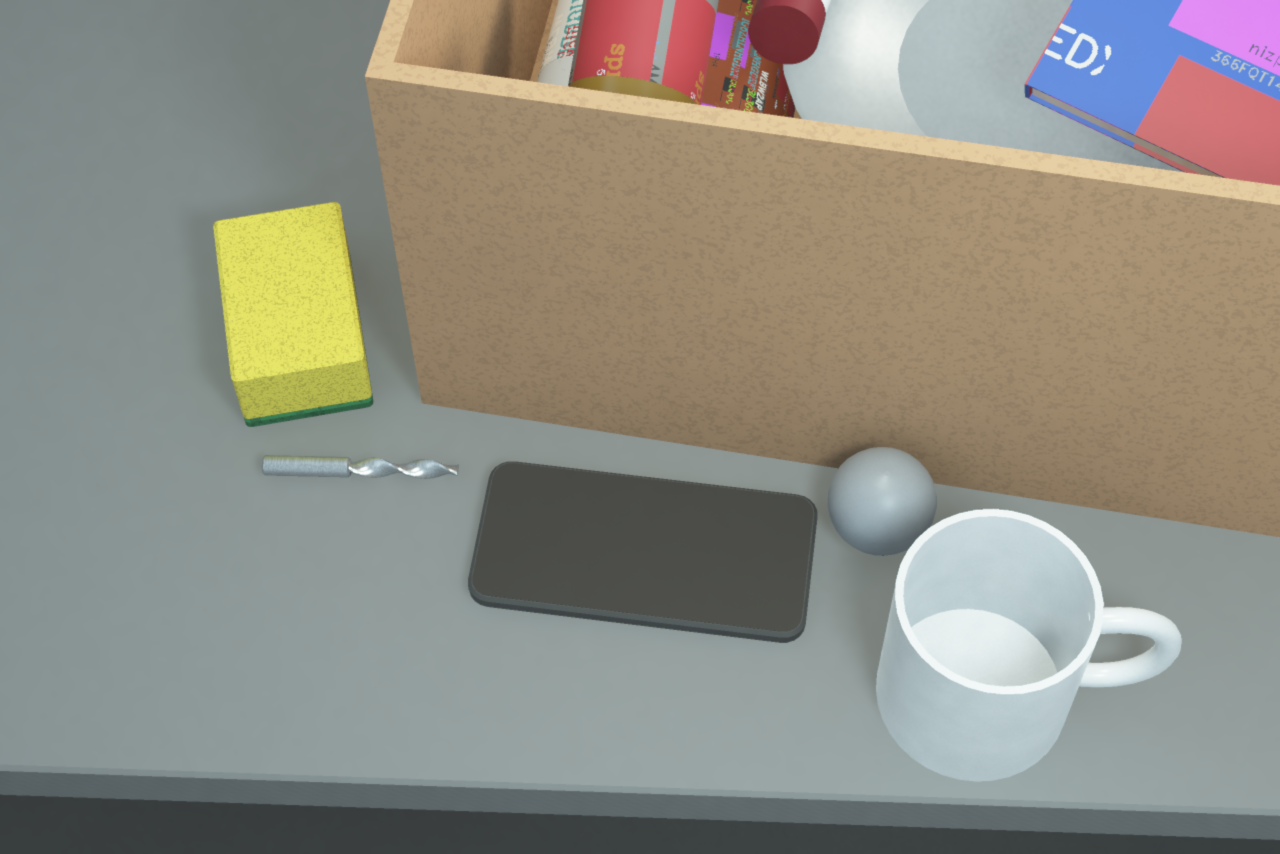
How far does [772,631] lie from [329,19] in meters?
0.409

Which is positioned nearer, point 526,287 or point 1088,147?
point 526,287

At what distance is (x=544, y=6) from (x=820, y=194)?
0.329 metres

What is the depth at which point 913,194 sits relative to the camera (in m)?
0.767

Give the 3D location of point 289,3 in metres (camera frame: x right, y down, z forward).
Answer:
(-0.179, -0.216, 1.084)

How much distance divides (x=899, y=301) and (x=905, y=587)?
0.112 m

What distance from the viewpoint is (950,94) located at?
3.141ft

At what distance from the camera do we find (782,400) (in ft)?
2.947

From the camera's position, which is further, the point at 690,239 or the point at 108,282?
the point at 108,282

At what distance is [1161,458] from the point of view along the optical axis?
0.882m

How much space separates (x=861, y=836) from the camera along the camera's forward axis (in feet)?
5.917

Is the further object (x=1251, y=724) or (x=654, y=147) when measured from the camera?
(x=1251, y=724)

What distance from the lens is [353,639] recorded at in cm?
89.3

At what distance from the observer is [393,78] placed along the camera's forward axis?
768 millimetres

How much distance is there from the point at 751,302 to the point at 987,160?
131mm

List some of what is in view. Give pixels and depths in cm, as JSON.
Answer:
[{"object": "mug", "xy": [1003, 633], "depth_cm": 88.8}]

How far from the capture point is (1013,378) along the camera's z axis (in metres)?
0.853

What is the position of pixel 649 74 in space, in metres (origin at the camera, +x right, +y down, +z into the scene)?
(0.004, -0.139, 0.836)
